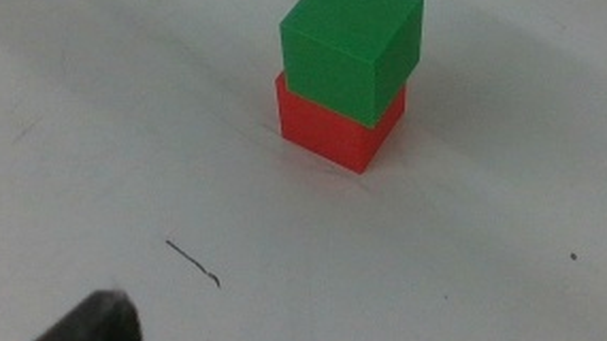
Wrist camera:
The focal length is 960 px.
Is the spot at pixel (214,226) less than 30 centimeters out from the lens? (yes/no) no
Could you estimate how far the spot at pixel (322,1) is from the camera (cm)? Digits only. 44.9
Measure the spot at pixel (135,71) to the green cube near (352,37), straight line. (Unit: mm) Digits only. 169
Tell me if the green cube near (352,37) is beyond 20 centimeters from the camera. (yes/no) yes
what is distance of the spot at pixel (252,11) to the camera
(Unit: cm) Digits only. 57.7
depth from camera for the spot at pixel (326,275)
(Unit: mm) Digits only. 478
